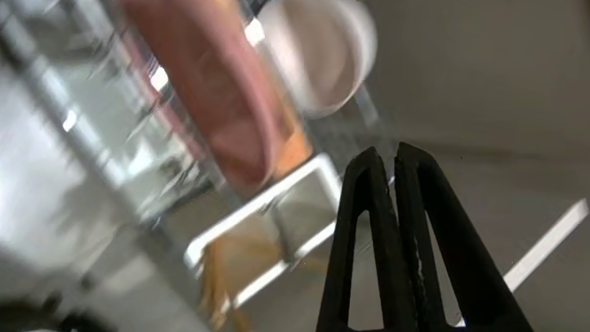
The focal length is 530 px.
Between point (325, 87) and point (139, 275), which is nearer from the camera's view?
point (325, 87)

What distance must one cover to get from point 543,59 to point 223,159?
1.007ft

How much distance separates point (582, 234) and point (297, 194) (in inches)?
12.47

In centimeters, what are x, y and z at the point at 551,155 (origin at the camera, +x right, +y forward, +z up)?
(26.5, 52.7, 1.1)

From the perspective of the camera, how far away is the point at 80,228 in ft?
3.275

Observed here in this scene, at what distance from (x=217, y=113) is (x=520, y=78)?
0.291 metres

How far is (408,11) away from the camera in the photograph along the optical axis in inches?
23.16

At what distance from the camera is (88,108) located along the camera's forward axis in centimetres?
77.4

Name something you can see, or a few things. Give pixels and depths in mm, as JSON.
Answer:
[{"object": "pink plate", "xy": [202, 94], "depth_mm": 479}]

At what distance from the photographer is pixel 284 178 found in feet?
1.653

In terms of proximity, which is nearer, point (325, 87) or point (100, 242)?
point (325, 87)

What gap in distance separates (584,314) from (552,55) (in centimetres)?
36.4

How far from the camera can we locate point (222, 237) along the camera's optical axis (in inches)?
19.03

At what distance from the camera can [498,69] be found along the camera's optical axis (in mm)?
525

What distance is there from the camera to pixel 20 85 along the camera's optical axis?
0.952 m

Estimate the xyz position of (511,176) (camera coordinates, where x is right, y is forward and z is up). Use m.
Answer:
(0.254, 0.600, -0.012)

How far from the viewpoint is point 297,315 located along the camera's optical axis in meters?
0.467
